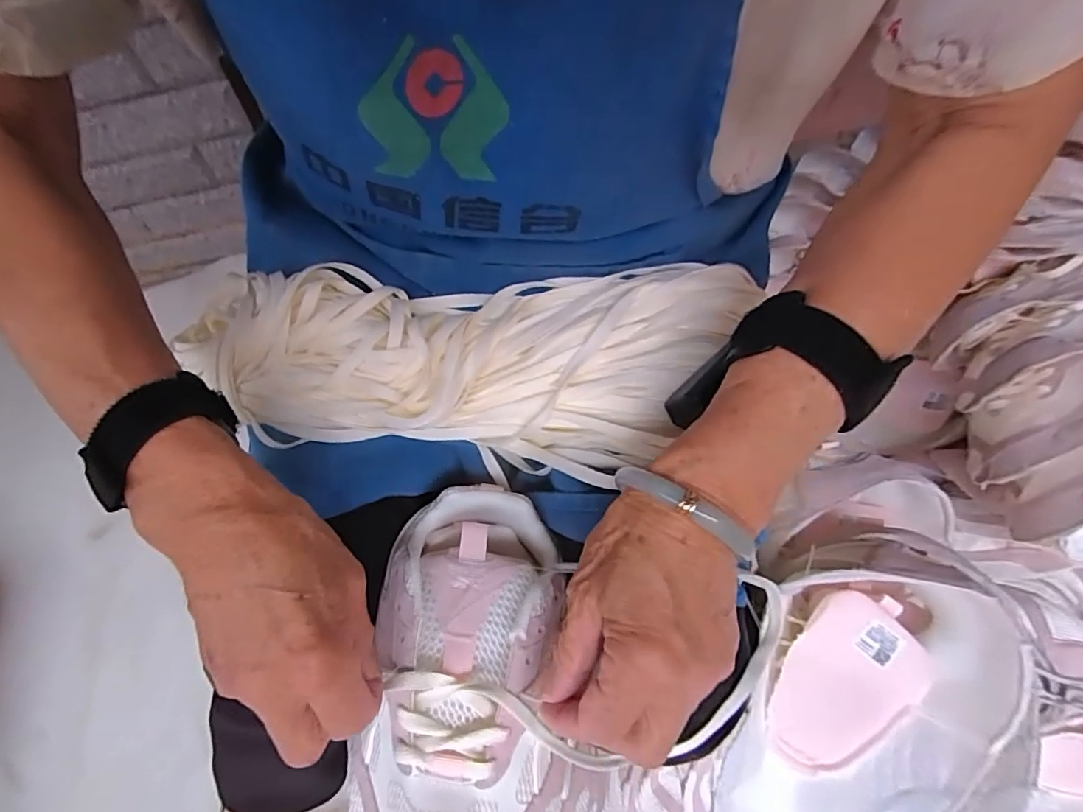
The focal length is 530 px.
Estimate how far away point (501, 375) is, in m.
0.306
